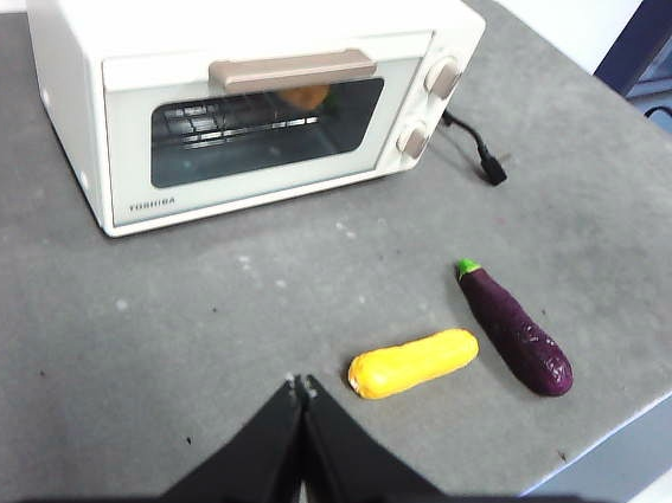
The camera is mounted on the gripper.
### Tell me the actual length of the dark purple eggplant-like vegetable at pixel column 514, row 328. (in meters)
Approximately 0.157 meters.

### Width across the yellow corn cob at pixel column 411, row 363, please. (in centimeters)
3.6 centimeters or so.

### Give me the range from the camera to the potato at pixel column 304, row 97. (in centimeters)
Roughly 46.8 centimeters.

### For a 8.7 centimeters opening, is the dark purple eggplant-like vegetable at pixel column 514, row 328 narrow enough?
yes

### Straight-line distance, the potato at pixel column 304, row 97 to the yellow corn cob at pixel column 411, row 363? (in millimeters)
About 247 millimeters, straight-line.

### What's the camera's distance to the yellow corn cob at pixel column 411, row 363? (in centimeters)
The camera is 45.2 centimeters from the yellow corn cob at pixel column 411, row 363.

